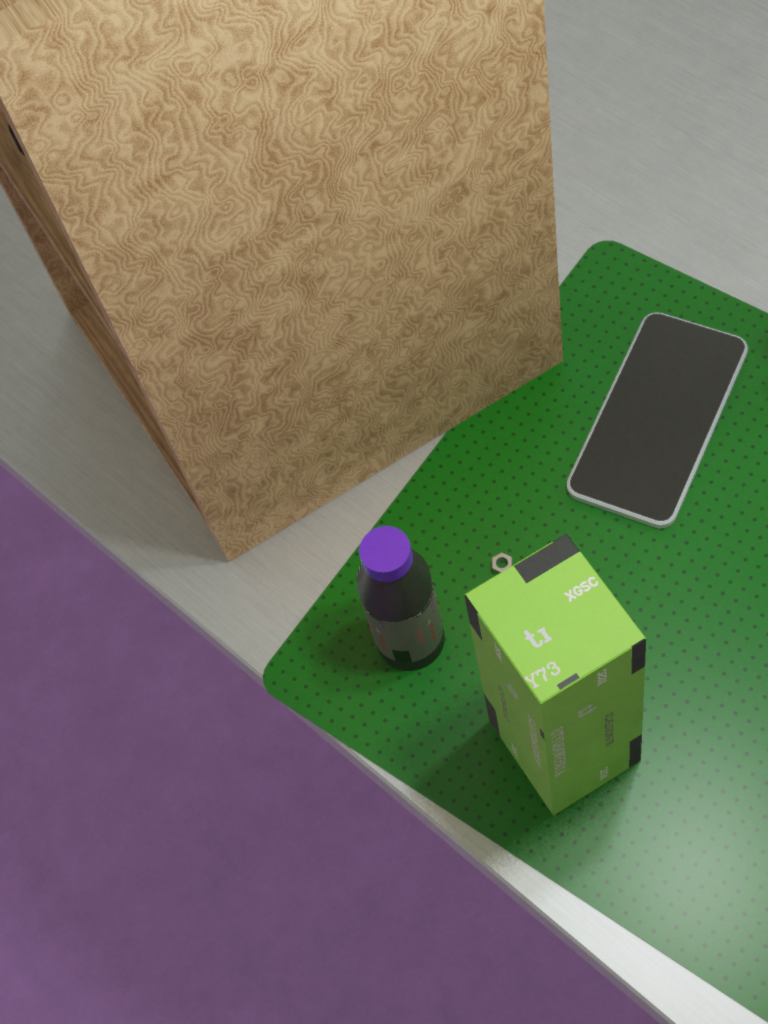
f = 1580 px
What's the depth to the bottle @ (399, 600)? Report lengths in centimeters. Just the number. 93.8
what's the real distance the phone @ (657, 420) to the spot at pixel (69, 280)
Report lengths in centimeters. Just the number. 43.4
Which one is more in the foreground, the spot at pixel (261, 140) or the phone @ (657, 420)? spot at pixel (261, 140)
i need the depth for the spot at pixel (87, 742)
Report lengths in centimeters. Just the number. 181.1
